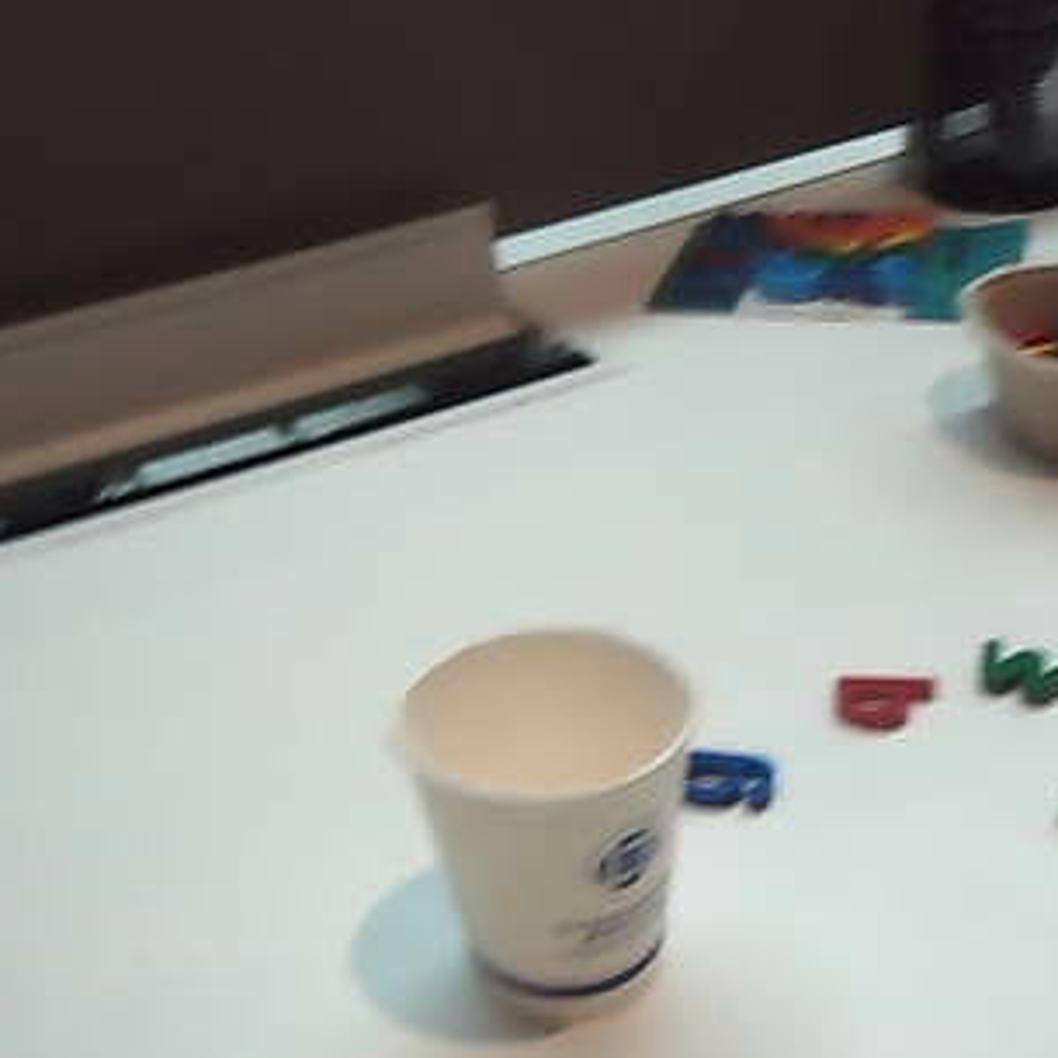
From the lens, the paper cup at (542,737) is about 420 mm away.
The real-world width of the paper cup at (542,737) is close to 60 mm.
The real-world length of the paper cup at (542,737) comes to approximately 93 mm.
